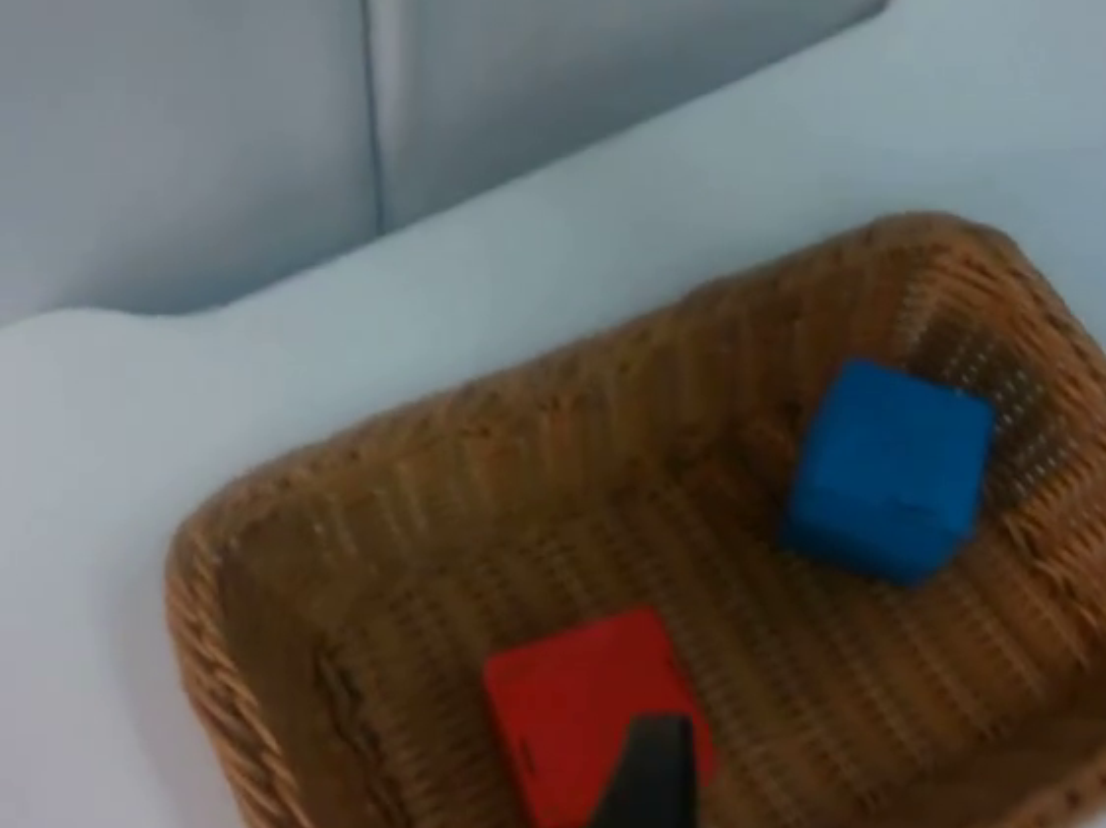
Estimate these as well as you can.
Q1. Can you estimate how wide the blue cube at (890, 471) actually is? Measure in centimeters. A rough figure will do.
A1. roughly 5 centimeters

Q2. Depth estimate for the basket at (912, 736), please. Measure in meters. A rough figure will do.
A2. roughly 0.38 meters

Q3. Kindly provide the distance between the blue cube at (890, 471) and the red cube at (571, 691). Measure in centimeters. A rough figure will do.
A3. roughly 12 centimeters

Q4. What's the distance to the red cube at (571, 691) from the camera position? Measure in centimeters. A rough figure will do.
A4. roughly 32 centimeters

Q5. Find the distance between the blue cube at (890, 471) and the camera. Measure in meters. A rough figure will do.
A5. roughly 0.37 meters

